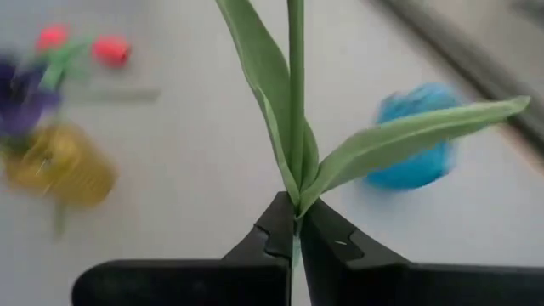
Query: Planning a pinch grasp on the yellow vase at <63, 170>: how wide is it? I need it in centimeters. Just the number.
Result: 9.2
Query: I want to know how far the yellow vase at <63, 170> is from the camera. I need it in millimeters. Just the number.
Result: 255
